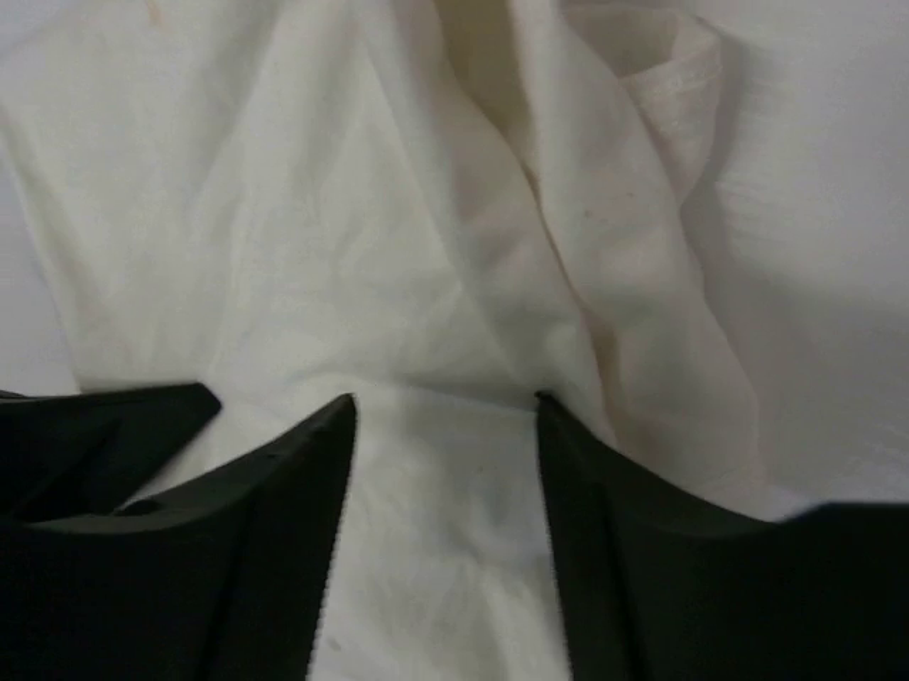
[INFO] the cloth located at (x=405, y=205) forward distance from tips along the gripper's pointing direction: 56 mm.
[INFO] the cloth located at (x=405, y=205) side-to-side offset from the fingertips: Left 13 mm.
